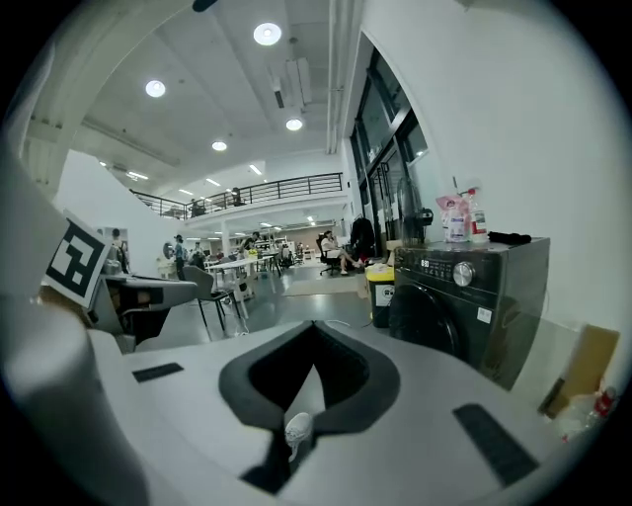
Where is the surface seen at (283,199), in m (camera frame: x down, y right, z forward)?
(-2.048, -1.213, 5.402)

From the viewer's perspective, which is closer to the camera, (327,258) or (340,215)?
(327,258)

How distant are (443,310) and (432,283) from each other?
0.104 m

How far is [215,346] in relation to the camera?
6.2cm

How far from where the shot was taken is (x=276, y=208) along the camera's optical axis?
17.879 ft

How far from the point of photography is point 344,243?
459.2 centimetres

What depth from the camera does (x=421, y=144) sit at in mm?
1500

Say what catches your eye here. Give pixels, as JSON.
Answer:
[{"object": "dial", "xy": [464, 275]}]

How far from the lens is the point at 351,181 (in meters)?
4.310

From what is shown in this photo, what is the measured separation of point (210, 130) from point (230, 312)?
17.748 feet

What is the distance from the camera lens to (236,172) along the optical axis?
523.0 cm

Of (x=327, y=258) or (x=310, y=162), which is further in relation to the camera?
(x=310, y=162)

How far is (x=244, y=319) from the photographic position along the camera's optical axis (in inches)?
68.96

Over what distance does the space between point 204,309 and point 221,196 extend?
5221 mm

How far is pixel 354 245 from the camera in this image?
3696 mm

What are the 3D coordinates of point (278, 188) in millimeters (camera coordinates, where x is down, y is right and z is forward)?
(-2483, -1412, 5349)

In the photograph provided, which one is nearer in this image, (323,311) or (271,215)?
(323,311)

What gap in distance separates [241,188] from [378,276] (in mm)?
6143
